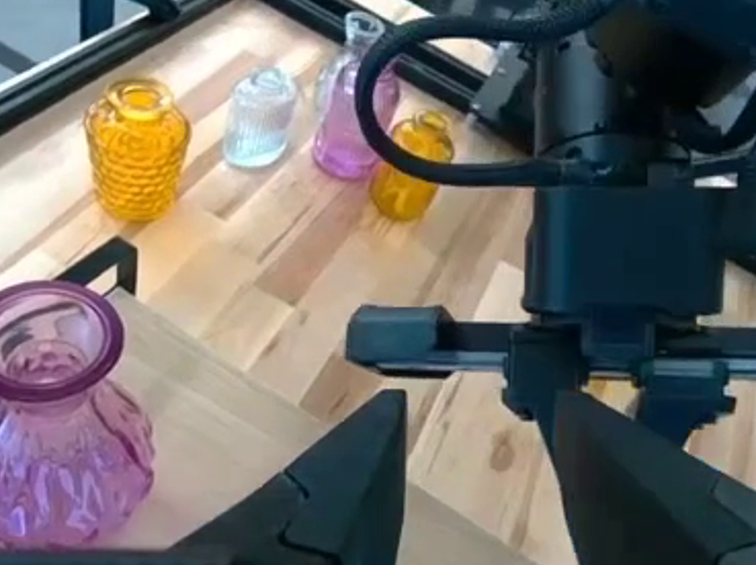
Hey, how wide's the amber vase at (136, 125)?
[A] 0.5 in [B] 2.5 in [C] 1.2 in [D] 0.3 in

[B] 2.5 in

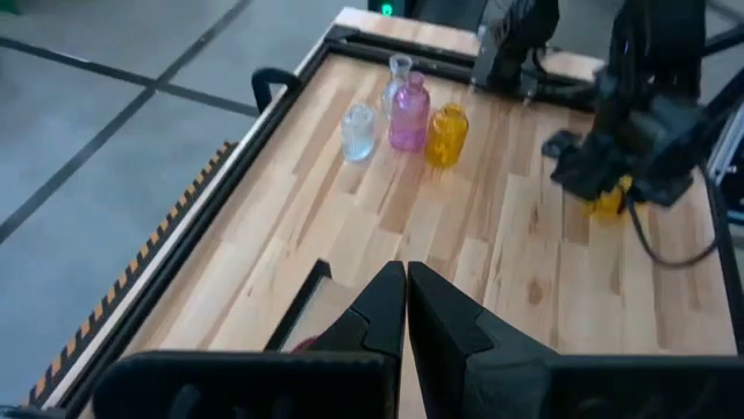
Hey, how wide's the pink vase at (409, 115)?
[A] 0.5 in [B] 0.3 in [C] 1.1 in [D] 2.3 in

[D] 2.3 in

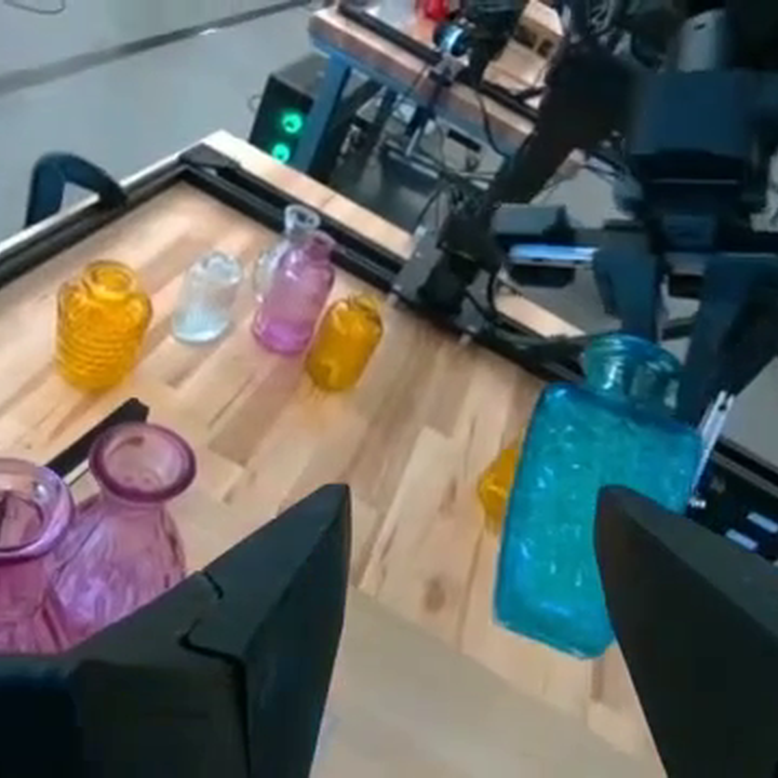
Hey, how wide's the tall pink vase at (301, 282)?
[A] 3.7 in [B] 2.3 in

[B] 2.3 in

